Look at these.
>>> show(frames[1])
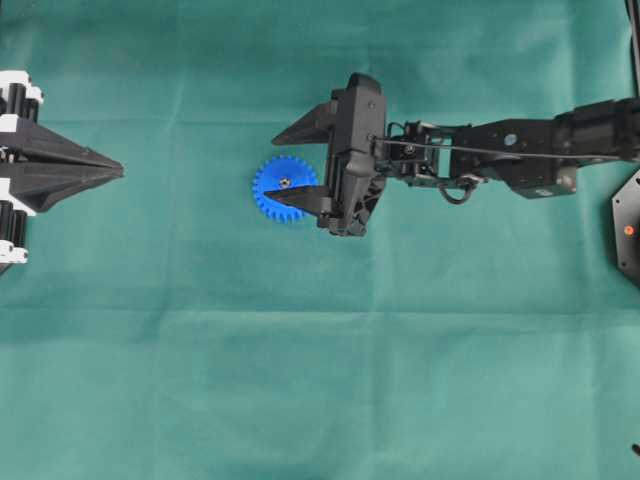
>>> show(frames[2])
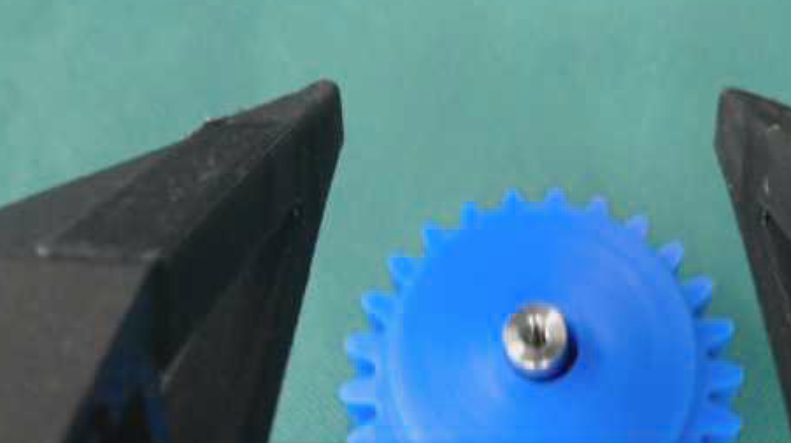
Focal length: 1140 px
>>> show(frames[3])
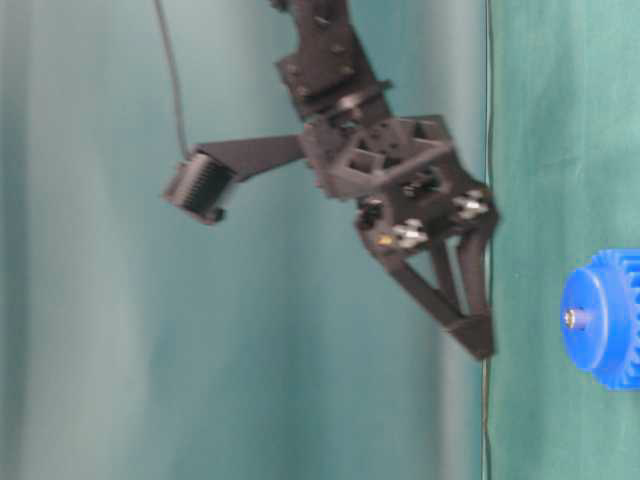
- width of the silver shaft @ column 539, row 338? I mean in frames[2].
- 1.2cm.
